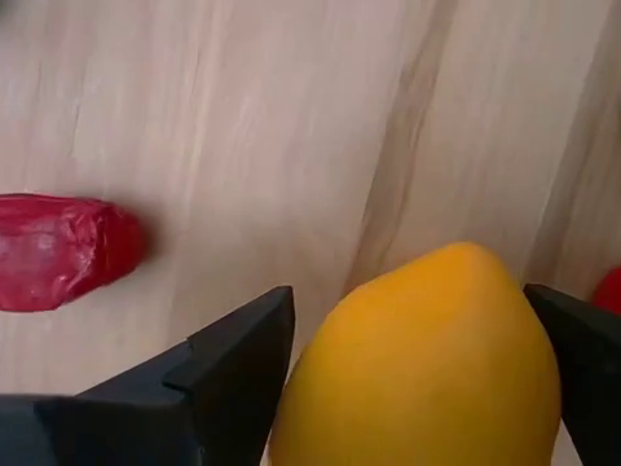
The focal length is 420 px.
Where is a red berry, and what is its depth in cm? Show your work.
Position in the image: (42, 250)
Edges: (54, 196), (54, 308)
Apparent size = 308 - 196 = 112 px
Real size ≈ 2.7 cm
Depth = focal length × real size / apparent size = 420 × 2.7 / 112 = 10.1 cm
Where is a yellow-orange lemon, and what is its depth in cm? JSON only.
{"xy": [430, 350], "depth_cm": 7.3}
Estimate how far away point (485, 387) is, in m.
0.071
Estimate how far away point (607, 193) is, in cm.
11.4
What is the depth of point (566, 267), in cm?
11.7
